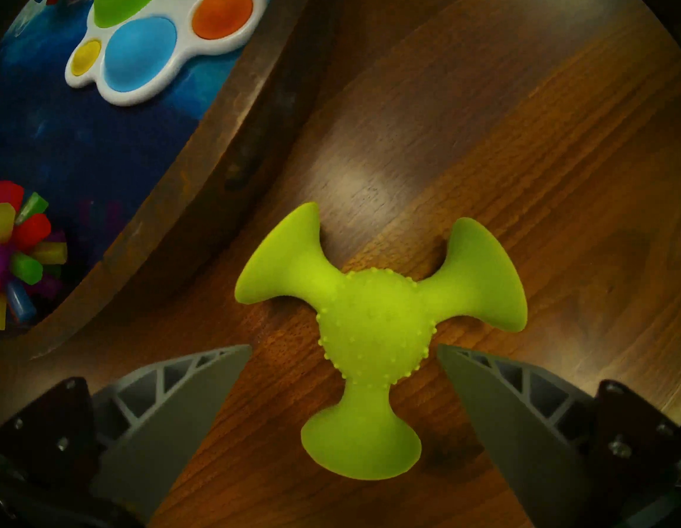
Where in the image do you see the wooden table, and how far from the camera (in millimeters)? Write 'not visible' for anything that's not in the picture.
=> <538, 183>, 136 mm
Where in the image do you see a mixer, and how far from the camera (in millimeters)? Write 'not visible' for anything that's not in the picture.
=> not visible
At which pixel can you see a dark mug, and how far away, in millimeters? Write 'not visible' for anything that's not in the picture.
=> not visible
